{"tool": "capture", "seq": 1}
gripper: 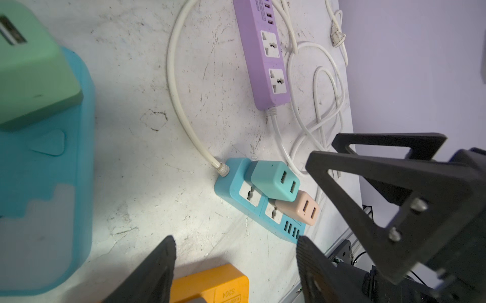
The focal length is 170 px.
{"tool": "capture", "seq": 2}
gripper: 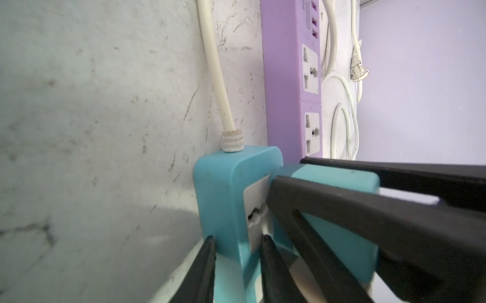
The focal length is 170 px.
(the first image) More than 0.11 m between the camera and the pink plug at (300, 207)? Yes
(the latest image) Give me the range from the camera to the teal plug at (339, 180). Looks like 0.072 m.
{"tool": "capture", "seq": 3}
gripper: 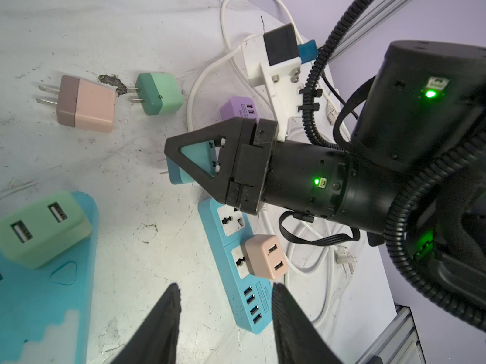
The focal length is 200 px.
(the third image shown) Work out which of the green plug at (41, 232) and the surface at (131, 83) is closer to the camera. the green plug at (41, 232)
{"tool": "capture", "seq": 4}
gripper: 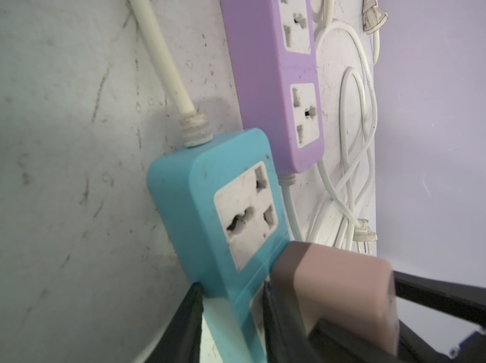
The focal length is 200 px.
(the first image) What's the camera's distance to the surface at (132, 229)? Its depth is about 0.153 m.
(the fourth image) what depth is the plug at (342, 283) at Somewhere near 0.083 m.
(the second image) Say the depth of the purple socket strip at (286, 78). It's about 0.136 m away.
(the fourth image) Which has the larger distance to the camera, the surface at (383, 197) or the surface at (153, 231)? I'd go with the surface at (383, 197).
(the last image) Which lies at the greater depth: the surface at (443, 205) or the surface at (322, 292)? My answer is the surface at (443, 205).
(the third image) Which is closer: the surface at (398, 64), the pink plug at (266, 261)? Going with the surface at (398, 64).
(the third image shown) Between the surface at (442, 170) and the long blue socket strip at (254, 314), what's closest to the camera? Looks like the surface at (442, 170).
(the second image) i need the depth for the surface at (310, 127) That's 0.147 m.
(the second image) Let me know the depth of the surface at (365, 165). Approximately 0.086 m.
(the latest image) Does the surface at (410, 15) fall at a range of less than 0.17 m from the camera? No
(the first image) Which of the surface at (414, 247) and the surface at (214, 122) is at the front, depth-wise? The surface at (414, 247), by the look of it.
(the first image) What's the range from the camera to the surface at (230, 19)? It's roughly 0.244 m from the lens.
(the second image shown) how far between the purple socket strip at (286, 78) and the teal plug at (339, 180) My estimate is 0.091 m.
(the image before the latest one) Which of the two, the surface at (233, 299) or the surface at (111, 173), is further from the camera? The farther one is the surface at (233, 299).
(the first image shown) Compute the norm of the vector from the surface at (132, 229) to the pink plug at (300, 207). My estimate is 0.164 m.
